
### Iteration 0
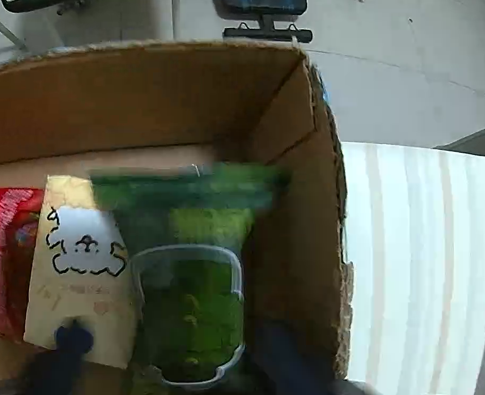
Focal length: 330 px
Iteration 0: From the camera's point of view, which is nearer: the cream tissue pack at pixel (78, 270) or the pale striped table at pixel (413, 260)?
The nearer one is the cream tissue pack.
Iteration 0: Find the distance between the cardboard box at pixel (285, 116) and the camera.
Estimated at 13.9 centimeters.

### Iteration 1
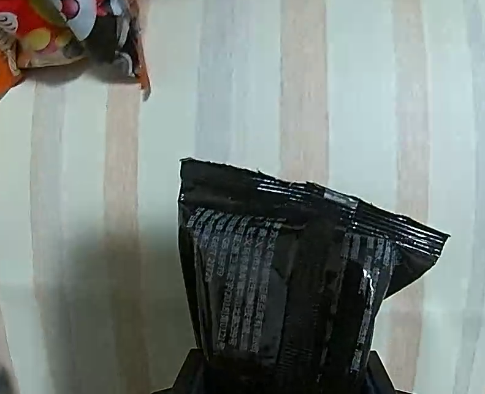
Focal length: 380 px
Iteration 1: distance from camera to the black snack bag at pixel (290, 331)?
It's 8.9 centimeters away.
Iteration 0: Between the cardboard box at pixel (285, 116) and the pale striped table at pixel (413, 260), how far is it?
Somewhere around 18.1 centimeters.
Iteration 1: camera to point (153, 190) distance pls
Depth: 14.4 centimeters.
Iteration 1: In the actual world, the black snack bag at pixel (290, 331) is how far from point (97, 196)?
Roughly 9.9 centimeters in a straight line.
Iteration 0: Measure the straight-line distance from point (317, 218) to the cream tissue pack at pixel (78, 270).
Around 11.2 centimeters, point to point.
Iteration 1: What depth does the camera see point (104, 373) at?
Depth: 15.1 centimeters.
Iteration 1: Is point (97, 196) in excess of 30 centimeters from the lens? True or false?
false
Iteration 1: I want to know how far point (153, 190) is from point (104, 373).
Close to 8.6 centimeters.
